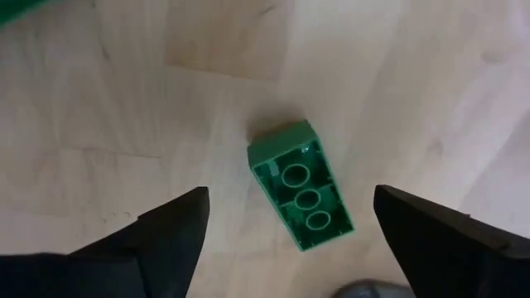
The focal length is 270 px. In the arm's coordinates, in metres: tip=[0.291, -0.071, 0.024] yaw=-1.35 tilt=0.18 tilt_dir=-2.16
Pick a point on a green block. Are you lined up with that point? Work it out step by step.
Green block: pixel (301, 185)
Spot straight below the gripper: (286, 179)
Gap right in the picture ≈ 0.007 m
Gap up in the picture ≈ -0.004 m
Picture right, in the arm's axes = (cos(yaw), sin(yaw)) = (cos(-1.35), sin(-1.35)) = (0.219, -0.976)
Picture up, in the arm's axes = (-sin(yaw), cos(yaw)) = (0.976, 0.219)
Move = gap right · picture right + gap up · picture up = 0.007 · (0.219, -0.976) + (-0.004) · (0.976, 0.219) = (-0.002, -0.008) m
Target = tip + move = (0.291, -0.071) + (-0.002, -0.008) = (0.289, -0.079) m
Distance to move = √((-0.002)² + (-0.008)²) = 0.008 m
Lined up (within 0.02 m)? 0.008 < 0.02, so yes
